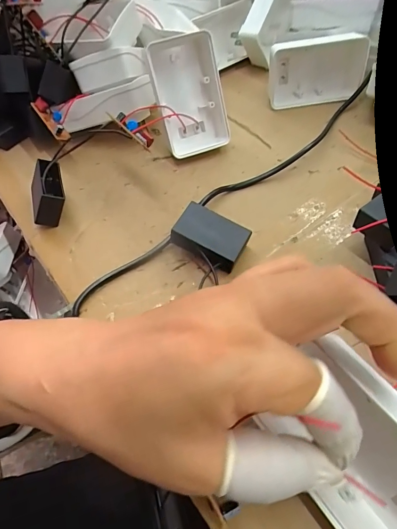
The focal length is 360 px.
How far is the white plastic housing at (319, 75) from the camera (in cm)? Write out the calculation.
Endpoints: (268, 77), (366, 64)
Actual span ~ 9.8 cm
Span in pixels = sqrt((366 - 268)**2 + (77 - 64)**2) = 99 px
Depth = focal length * actual span / span in pixels = 360 * 9.8 / 99 = 35.6 cm
